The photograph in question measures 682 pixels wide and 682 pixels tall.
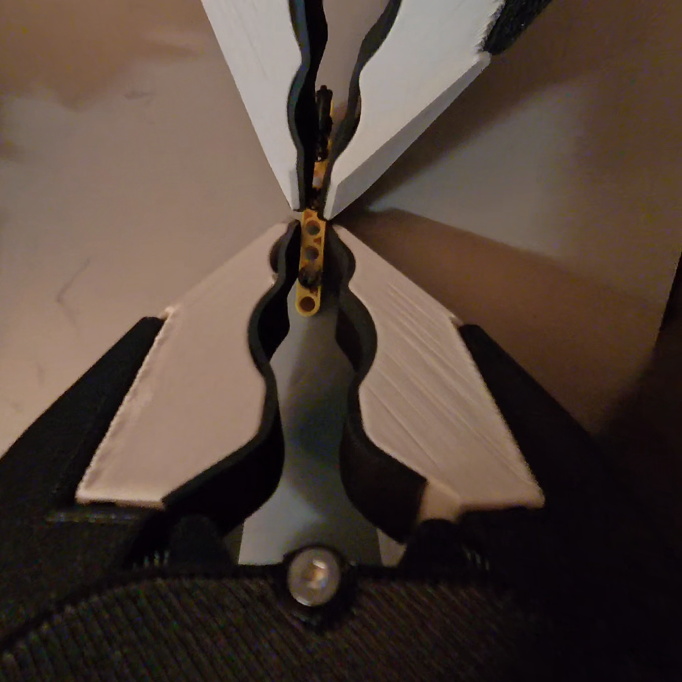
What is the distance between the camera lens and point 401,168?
15.8 cm

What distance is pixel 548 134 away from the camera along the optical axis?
161 mm

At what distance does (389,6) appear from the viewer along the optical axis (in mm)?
87

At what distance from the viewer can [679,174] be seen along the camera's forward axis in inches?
6.33

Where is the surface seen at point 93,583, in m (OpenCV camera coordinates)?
(-0.029, 0.028, 0.058)

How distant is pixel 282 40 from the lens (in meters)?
0.09

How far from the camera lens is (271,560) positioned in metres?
0.14

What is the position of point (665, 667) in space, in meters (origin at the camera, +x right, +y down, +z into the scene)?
(0.033, 0.033, 0.055)

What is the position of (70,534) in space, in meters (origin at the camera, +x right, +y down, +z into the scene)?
(-0.035, 0.024, 0.062)

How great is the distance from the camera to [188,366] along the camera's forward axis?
85mm

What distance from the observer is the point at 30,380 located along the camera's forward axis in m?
0.15

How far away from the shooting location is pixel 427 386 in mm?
84
